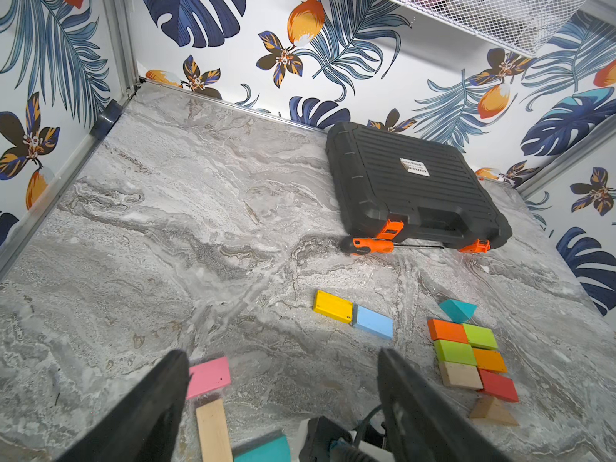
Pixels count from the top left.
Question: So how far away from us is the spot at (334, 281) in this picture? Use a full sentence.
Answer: The distance between the lens and the spot at (334, 281) is 452 millimeters.

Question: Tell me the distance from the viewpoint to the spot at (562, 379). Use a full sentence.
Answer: The picture puts the spot at (562, 379) at a depth of 508 millimeters.

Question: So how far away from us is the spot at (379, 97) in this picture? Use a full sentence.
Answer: In camera coordinates, the spot at (379, 97) has a depth of 678 millimeters.

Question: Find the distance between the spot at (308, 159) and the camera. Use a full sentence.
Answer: The spot at (308, 159) appears at a camera distance of 609 millimeters.

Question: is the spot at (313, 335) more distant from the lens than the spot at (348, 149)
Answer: nope

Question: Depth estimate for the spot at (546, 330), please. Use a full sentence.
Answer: The spot at (546, 330) lies at roughly 562 millimeters from the camera.

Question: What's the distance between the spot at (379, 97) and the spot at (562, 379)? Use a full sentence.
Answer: Measured in 3D, the distance from the spot at (379, 97) to the spot at (562, 379) is 645 millimeters.

